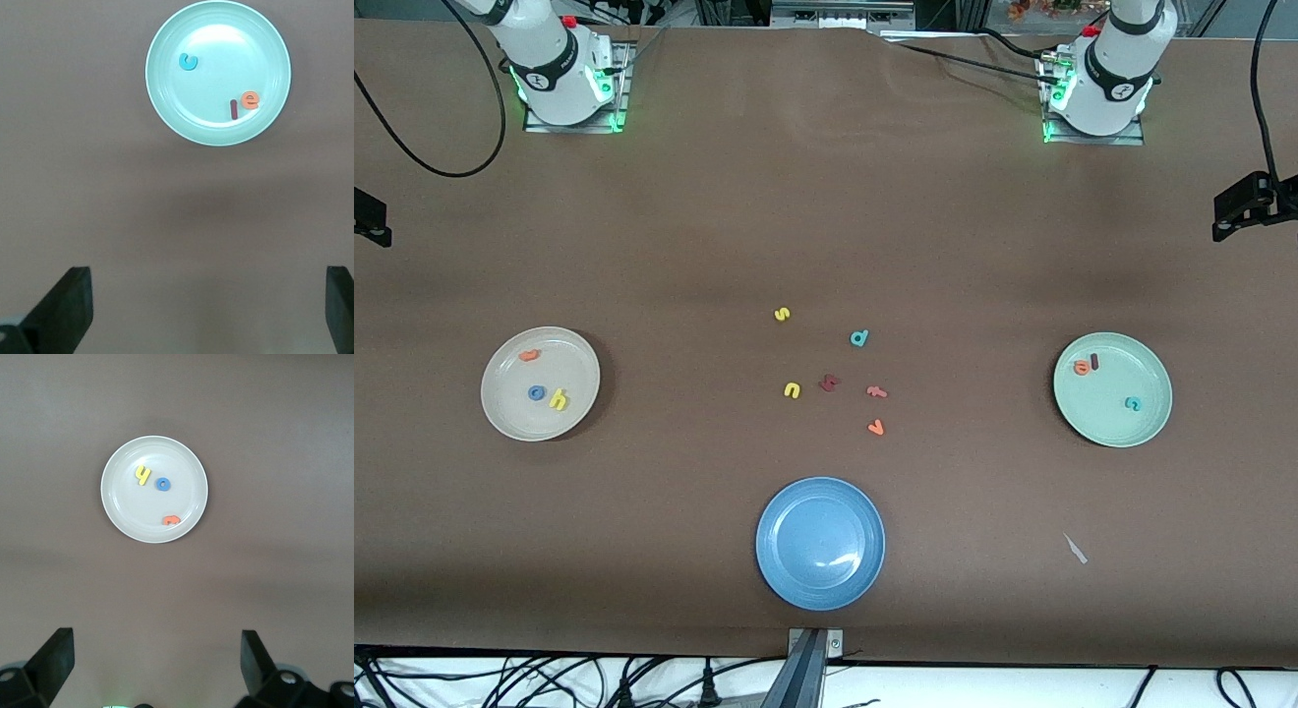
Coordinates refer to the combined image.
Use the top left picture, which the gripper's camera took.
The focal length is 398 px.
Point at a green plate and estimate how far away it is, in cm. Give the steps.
Pixel: (213, 33)
Opposite edges: (218, 0), (218, 146)
Size in pixels = 146 - 0 = 146 px
True size ≈ 19.9 cm
Distance = focal length · true size / size in pixels = 398 · 19.9 / 146 = 54.2 cm
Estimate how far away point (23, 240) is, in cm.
60.6
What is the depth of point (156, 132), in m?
0.578
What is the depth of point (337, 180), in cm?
59.5
